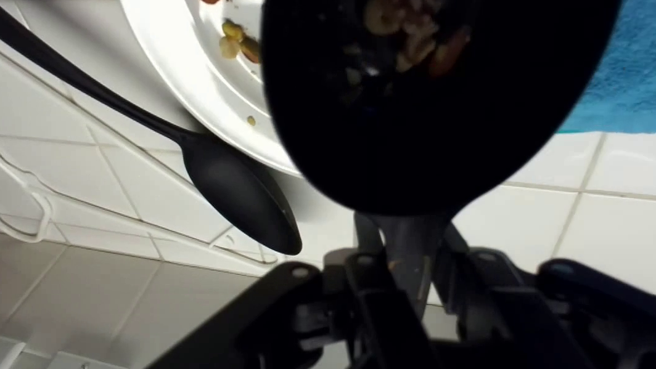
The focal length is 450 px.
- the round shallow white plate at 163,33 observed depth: 0.231 m.
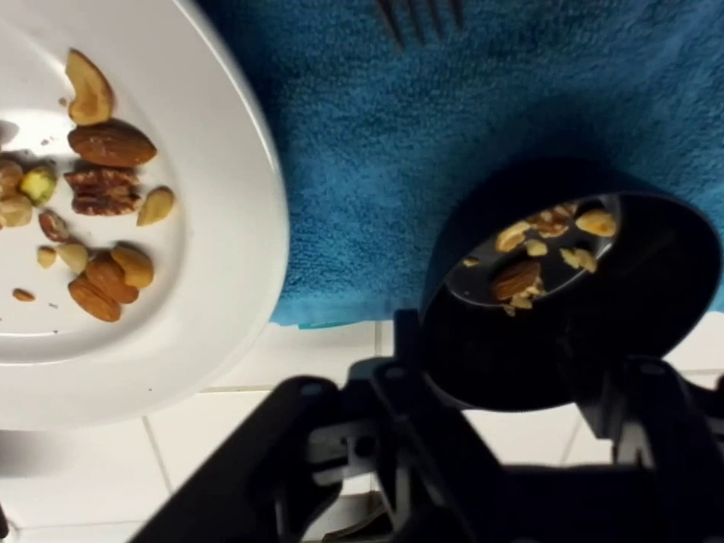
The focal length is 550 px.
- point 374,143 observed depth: 0.176 m.
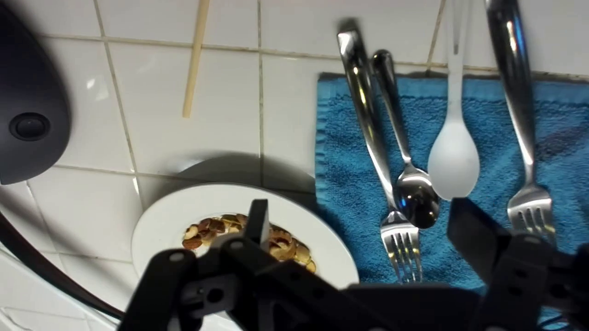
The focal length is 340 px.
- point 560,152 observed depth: 0.226 m.
